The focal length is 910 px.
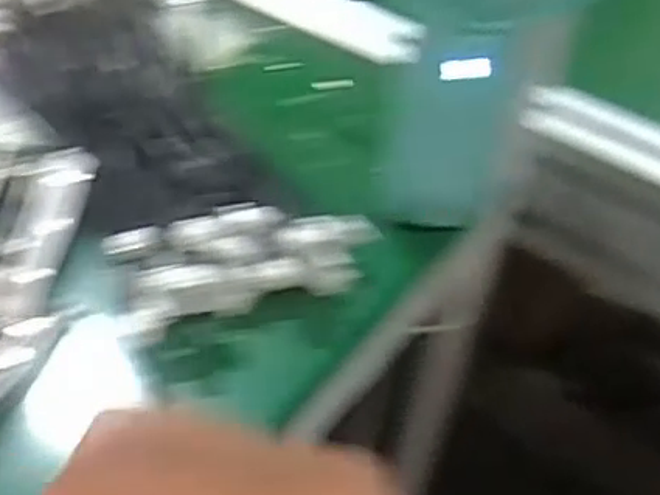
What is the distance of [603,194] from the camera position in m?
0.503

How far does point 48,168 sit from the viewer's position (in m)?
0.399

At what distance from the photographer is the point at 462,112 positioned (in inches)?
15.23

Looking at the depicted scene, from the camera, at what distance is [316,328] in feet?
1.263

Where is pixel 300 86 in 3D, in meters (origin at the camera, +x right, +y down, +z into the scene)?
(-0.017, -0.088, 0.490)

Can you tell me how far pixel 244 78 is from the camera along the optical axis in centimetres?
48.9

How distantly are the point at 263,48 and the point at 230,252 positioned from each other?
181 millimetres

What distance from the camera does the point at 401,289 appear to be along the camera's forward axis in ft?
1.425

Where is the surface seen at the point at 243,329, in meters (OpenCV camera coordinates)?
(-0.037, 0.033, 0.382)

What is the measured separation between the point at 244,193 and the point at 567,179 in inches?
7.44

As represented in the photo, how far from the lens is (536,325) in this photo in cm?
119.2

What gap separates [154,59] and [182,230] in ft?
0.525

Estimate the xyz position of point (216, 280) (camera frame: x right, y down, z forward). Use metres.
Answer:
(-0.046, 0.012, 0.361)

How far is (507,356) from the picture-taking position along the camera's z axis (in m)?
1.208

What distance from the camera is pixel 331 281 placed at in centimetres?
38.7
